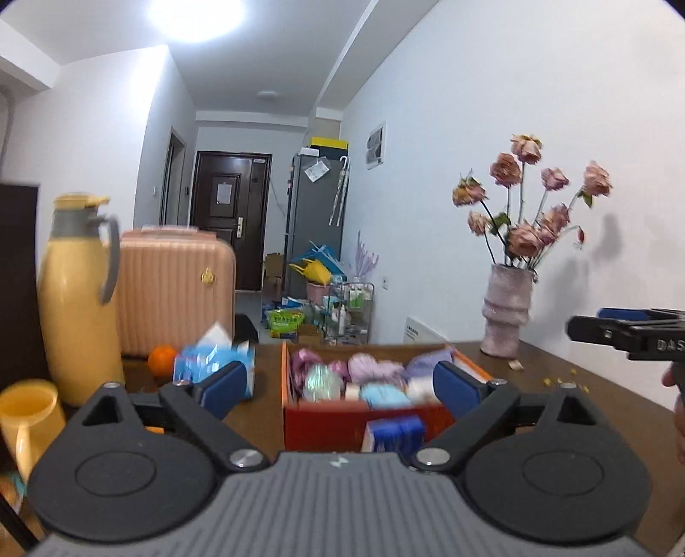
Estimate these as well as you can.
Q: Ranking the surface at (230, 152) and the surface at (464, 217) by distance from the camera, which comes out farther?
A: surface at (230, 152)
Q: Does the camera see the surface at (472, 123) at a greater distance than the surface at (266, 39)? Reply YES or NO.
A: NO
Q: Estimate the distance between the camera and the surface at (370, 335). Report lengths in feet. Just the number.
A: 7.6
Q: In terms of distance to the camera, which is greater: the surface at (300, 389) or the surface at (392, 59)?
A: surface at (392, 59)
